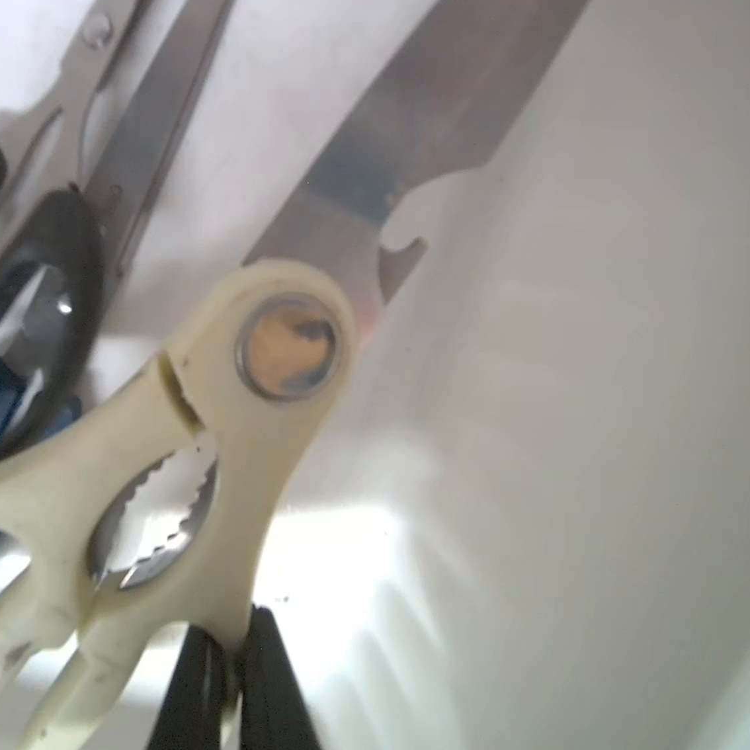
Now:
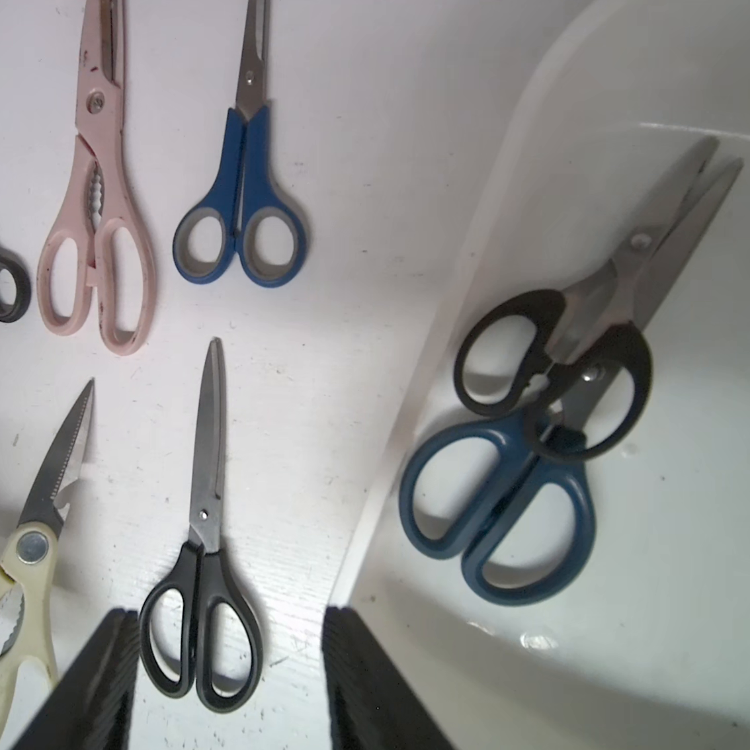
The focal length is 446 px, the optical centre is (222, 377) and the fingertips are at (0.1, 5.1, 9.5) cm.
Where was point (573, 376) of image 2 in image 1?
[1, 299]
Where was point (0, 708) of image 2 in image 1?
out of view
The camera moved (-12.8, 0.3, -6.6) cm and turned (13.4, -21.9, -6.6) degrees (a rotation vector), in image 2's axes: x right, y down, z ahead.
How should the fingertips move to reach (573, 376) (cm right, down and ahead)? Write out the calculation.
Same point in image 1: (1, 299)
Lens distortion: small
Corrected for the turn = (1, 299) rotated by (-13.4, 21.9, 6.6) degrees = (193, 395)
Disparity in x = 193 - 573 = -380 px
Pixels from centre = 193 - 222 = -29 px
Depth = (focal length * move right - pixels from centre * move ahead) / disparity = (446 * (-12.8) - (-29) * (-6.6)) / (-380) = (-5708.8 - 191.4) / (-380) = -5900.2 / (-380) = 15.5 cm
Right of the camera = (x - centre x) * depth / focal length = (573 - 222) * 15.5 / 446 = 12.2 cm
Down from the camera = (y - centre y) * depth / focal length = (376 - 377) * 15.5 / 446 = 0.0 cm
Offset = (right, down, depth) - fingertips = (12.2, 0.0, 15.5) - (0.1, 5.1, 9.5) = (12.1, -5.1, 6.0) cm
Would closing now pinch that exact spot? no
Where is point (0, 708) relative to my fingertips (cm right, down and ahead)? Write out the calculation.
Same point in image 1: out of view, so can't triangulate
Estimated depth: about 22.6 cm
Right of the camera: about -11.3 cm
Down from the camera: about 15.7 cm
Offset = (right, down, depth) - fingertips = (-11.3, 15.7, 22.6) - (0.1, 5.1, 9.5) = (-11.4, 10.6, 13.1) cm
Would closing now pinch that exact spot? no
